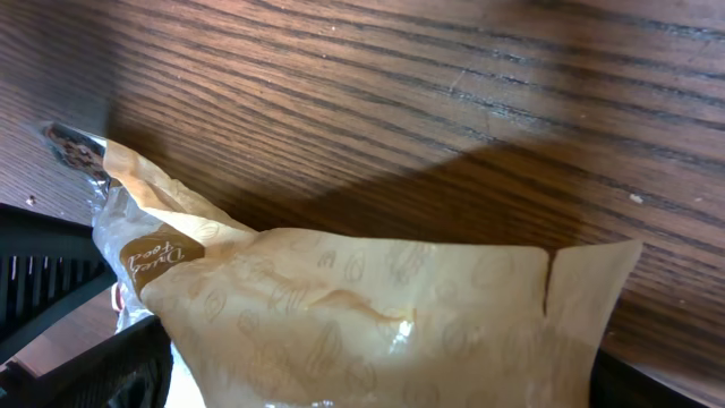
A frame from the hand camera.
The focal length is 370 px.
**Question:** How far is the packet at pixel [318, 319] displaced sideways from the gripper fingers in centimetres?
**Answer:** Left by 0.9 centimeters.

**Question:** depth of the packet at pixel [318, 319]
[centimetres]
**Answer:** Roughly 8.8 centimeters.

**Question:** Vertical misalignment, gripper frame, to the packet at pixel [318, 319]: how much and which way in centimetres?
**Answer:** Up by 0.9 centimeters.

